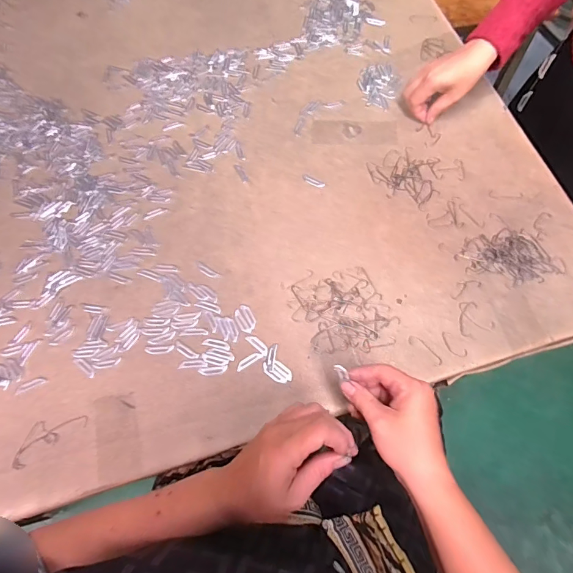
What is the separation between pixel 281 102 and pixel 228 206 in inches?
8.47

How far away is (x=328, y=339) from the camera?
1.637 ft

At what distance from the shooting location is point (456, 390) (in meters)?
1.25

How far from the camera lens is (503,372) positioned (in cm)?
127.1

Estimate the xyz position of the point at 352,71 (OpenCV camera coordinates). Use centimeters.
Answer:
(11.2, -36.2, 67.4)

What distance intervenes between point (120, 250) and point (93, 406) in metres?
0.21

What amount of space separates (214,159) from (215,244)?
5.99 inches

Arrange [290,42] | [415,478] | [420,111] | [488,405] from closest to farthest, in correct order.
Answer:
[415,478], [420,111], [290,42], [488,405]

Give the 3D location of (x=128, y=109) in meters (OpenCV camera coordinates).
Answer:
(-0.259, -0.291, 0.655)

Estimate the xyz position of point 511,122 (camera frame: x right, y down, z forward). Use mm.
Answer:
(353, -257, 627)

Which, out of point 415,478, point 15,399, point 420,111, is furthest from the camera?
point 420,111

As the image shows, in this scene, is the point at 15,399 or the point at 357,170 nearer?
the point at 15,399

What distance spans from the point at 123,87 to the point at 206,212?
0.30 m

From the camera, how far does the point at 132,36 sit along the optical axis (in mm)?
740

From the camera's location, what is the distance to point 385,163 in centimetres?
60.1

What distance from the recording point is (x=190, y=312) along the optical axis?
0.52m

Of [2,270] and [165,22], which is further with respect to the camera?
[165,22]

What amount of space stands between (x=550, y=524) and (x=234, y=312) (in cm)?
124.8

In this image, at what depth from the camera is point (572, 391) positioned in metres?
1.21

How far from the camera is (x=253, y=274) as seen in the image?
533 millimetres

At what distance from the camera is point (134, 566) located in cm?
26.9

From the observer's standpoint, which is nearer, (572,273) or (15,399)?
(15,399)

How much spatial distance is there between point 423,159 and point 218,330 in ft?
1.29
